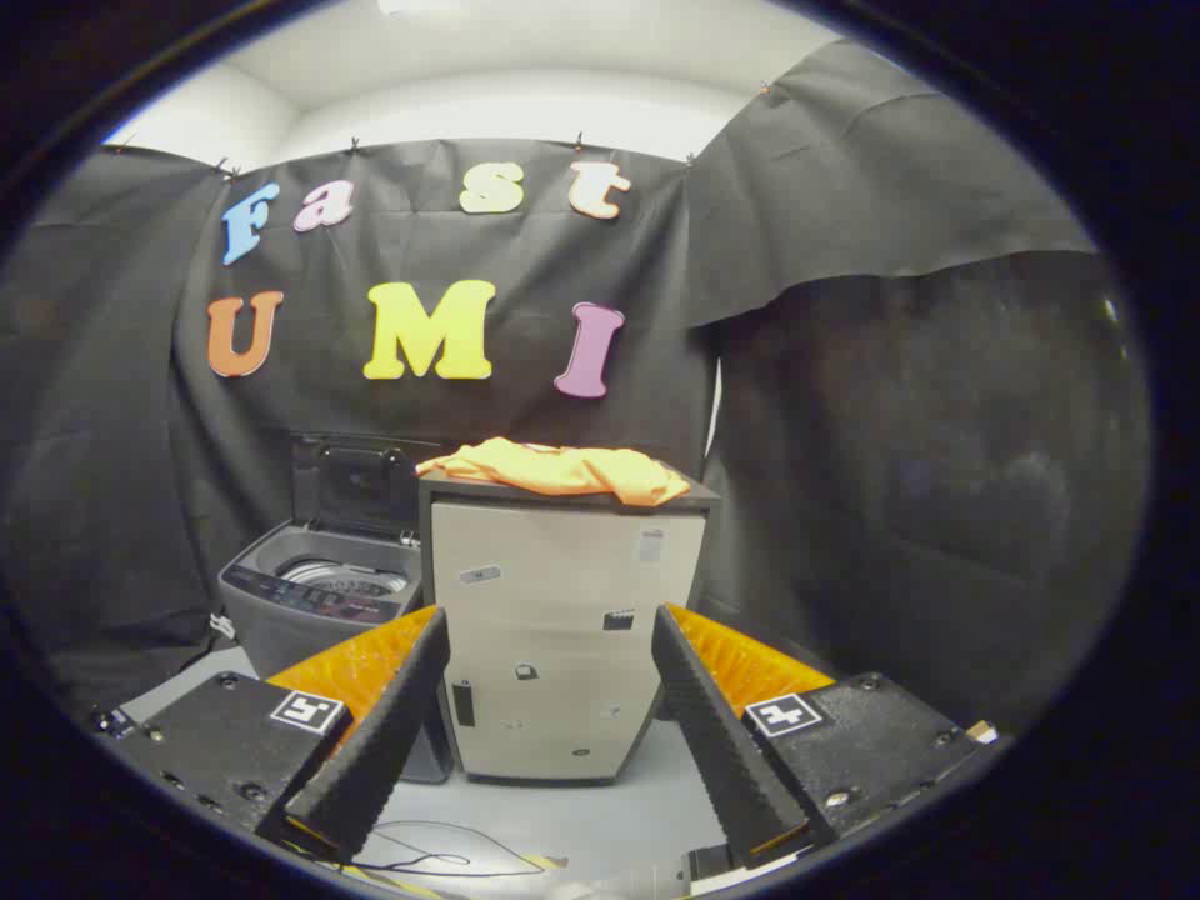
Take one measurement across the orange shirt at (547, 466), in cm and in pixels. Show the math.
Real span ≈ 35.6 cm
Endpoints: (450, 454), (690, 485)
Span in pixels = √((690 - 450)² + (485 - 454)²) = 242 px
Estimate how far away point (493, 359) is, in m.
1.076
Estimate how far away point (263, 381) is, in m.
1.009
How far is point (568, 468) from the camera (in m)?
0.540
